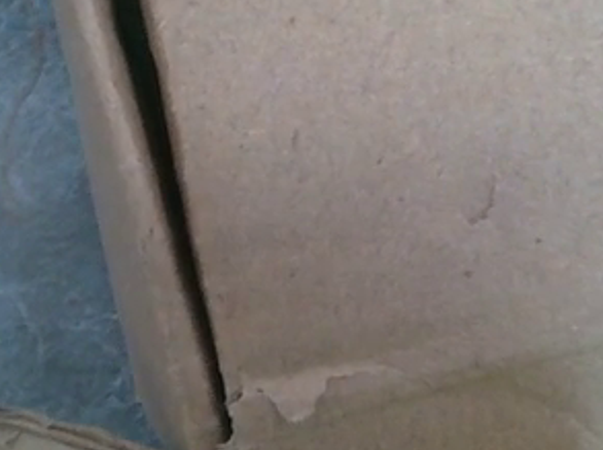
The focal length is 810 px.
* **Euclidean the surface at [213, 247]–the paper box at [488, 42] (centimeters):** 3.9
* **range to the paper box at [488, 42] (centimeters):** 9.3
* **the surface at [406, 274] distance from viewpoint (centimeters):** 9.2
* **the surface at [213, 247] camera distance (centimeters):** 8.7
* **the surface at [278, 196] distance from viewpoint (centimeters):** 8.8
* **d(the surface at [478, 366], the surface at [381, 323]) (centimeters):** 1.3
